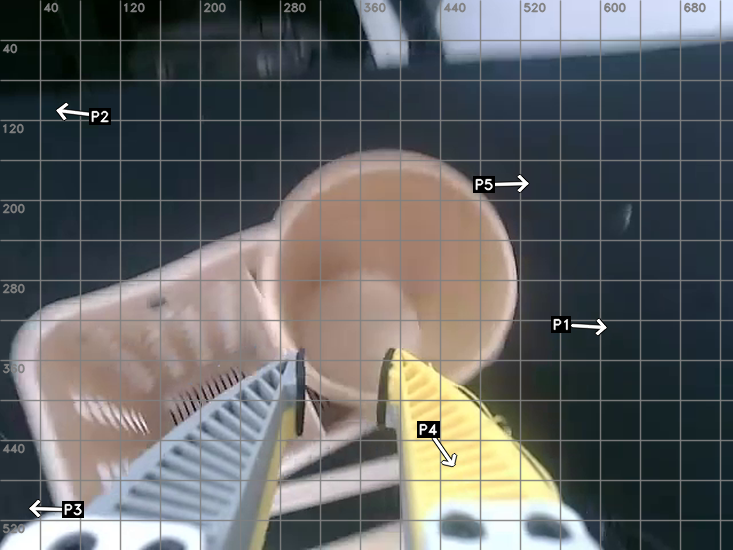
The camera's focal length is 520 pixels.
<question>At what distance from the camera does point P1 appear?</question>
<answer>0.370 m</answer>
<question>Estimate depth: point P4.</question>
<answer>0.087 m</answer>
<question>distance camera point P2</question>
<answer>0.376 m</answer>
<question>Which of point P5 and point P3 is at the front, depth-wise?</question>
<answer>point P3</answer>
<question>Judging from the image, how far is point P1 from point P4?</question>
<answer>0.325 m</answer>
